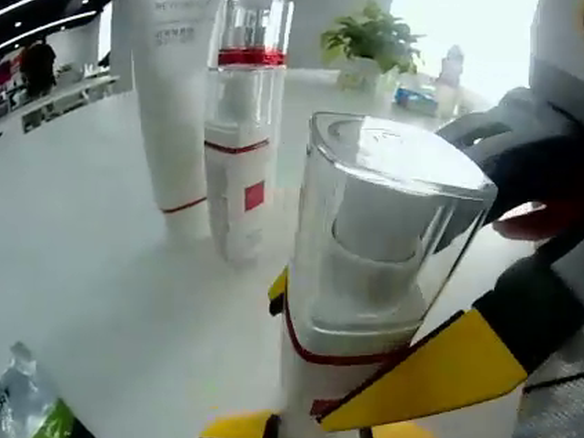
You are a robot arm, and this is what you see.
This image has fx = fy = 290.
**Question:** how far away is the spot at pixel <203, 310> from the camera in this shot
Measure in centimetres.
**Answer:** 15.6

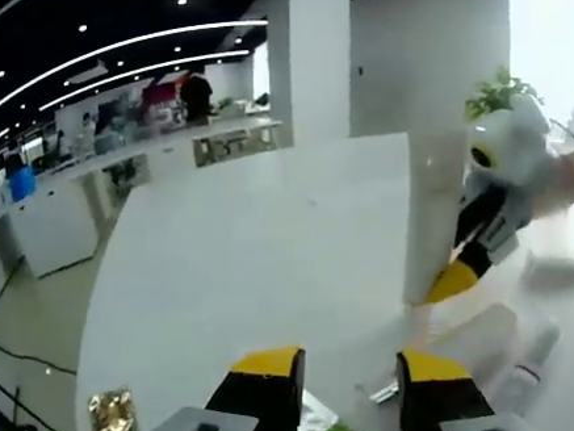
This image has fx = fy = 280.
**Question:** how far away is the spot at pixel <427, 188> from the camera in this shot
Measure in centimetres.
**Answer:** 18.6

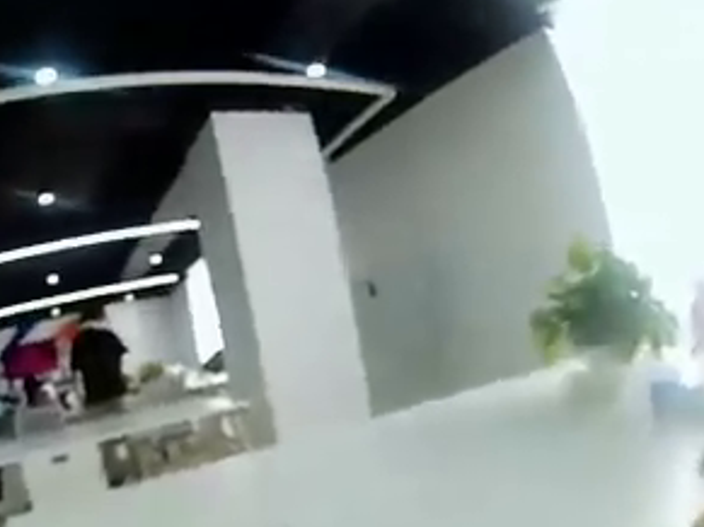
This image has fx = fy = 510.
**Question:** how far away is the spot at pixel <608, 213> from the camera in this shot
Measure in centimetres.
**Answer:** 228.3

